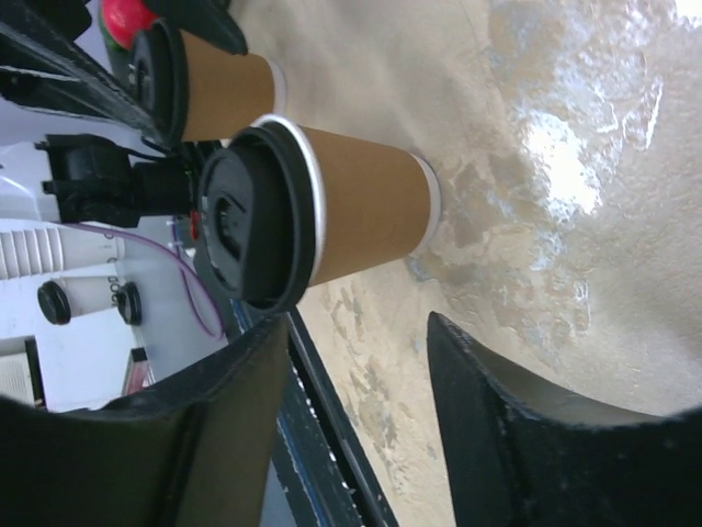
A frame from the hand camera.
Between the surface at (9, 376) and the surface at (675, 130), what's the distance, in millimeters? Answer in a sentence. The Euclidean distance from the surface at (9, 376) to the surface at (675, 130) measures 2694 millimeters.
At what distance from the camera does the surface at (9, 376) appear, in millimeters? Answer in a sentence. The z-distance from the camera to the surface at (9, 376) is 2066 millimeters.
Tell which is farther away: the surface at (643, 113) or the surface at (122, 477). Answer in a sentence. Between the surface at (643, 113) and the surface at (122, 477), the one lying at greater depth is the surface at (643, 113).
